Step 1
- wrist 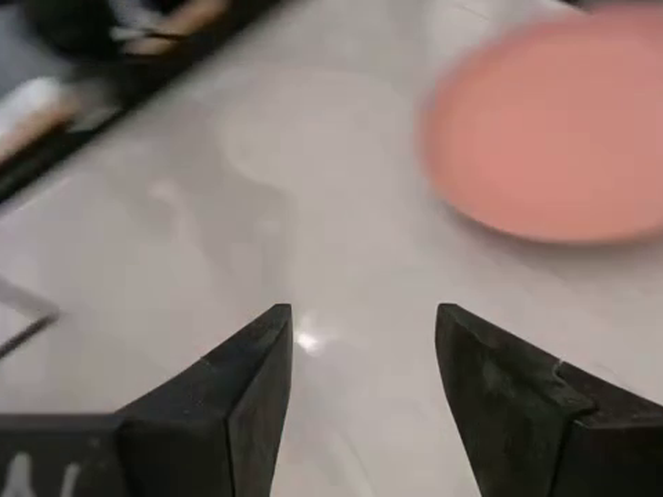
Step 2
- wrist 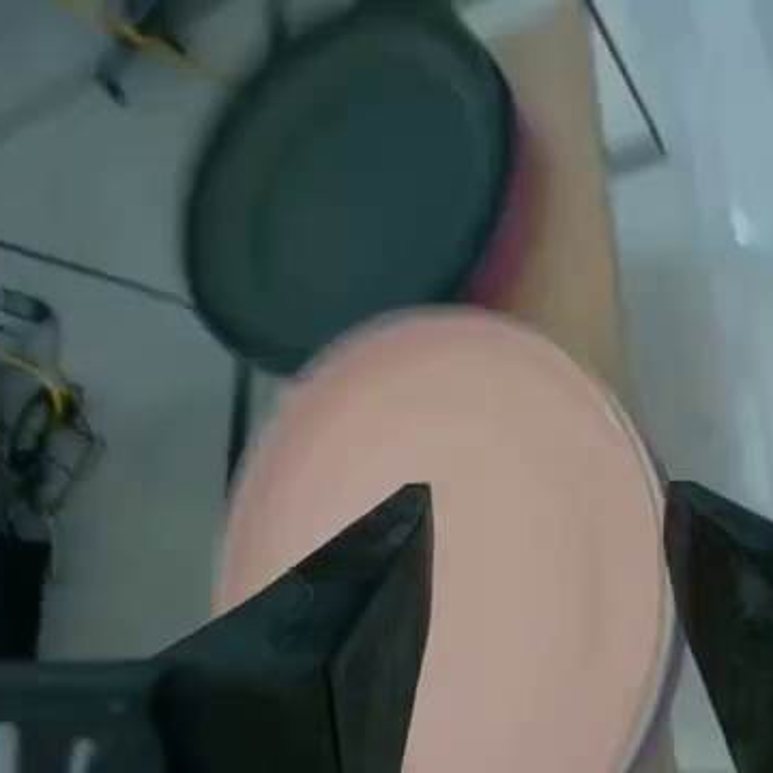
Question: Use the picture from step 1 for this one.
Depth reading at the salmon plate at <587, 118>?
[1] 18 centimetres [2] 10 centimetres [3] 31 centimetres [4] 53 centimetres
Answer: 3

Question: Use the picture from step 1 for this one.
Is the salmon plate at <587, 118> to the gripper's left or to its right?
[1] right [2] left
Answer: 1

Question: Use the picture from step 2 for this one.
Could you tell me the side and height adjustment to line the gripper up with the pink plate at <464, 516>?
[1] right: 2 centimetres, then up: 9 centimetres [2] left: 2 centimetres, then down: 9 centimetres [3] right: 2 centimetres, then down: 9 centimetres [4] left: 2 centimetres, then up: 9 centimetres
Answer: 2

